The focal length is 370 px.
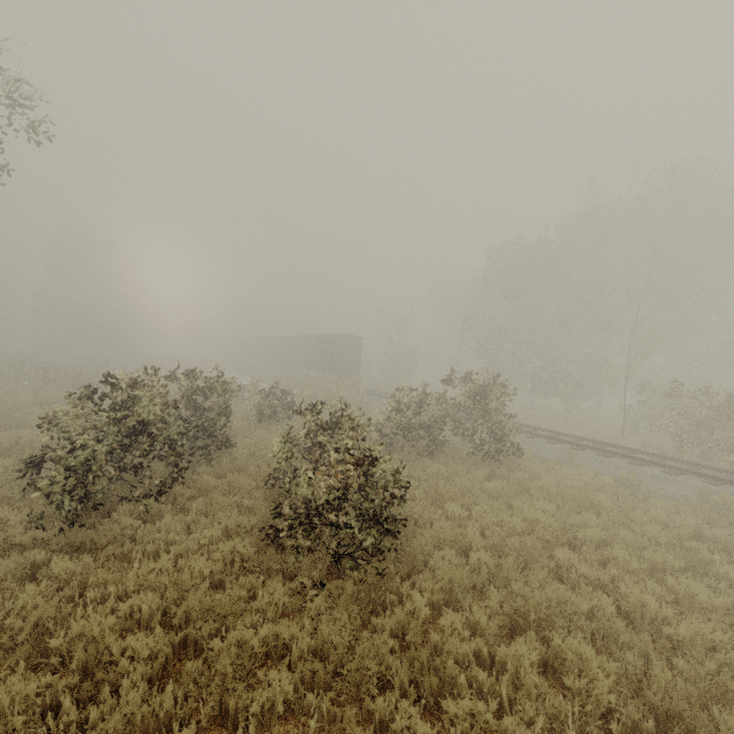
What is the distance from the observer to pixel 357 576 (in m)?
5.34

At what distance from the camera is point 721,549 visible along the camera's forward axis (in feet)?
25.7

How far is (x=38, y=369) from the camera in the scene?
80.8 feet

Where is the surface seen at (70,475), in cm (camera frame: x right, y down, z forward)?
(-537, 196, 665)

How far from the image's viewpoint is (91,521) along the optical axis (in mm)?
7199

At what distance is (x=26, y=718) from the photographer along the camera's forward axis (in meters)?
3.36

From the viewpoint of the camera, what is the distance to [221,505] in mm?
8000

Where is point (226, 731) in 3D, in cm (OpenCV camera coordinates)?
(-143, 370, 373)

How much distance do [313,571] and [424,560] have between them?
2.02 m

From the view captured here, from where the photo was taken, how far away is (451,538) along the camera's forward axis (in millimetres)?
7051

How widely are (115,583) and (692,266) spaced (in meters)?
28.9

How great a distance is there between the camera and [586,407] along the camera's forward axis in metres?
32.4

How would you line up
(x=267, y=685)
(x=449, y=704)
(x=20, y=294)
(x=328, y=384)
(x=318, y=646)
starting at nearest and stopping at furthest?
(x=449, y=704) → (x=267, y=685) → (x=318, y=646) → (x=328, y=384) → (x=20, y=294)

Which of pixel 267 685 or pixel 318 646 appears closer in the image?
pixel 267 685

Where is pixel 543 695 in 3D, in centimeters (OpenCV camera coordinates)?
(194, 361, 404)

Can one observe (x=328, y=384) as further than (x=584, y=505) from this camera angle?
Yes

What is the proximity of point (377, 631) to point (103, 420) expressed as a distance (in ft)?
21.4

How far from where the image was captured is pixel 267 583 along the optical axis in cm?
564

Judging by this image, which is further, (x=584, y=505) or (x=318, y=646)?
(x=584, y=505)

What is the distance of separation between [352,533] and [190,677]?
3.02 metres

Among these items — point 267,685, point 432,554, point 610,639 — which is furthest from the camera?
point 432,554

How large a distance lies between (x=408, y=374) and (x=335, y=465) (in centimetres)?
3437
